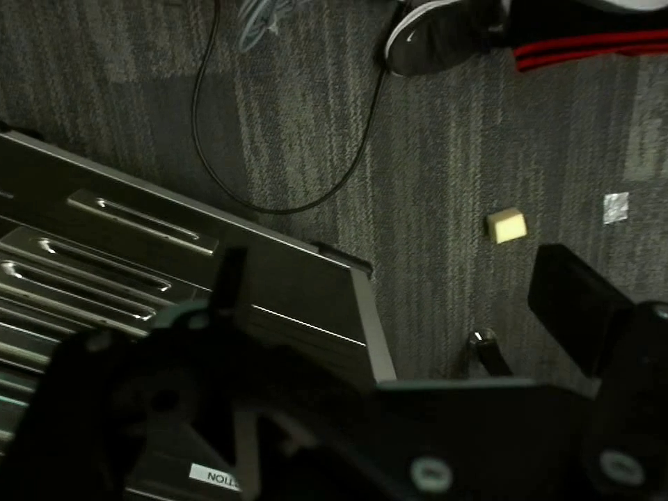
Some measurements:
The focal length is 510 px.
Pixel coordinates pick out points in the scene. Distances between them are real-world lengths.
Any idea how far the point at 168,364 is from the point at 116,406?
2.1 cm
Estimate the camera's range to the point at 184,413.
11.5 cm
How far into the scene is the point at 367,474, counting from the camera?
7.1 cm
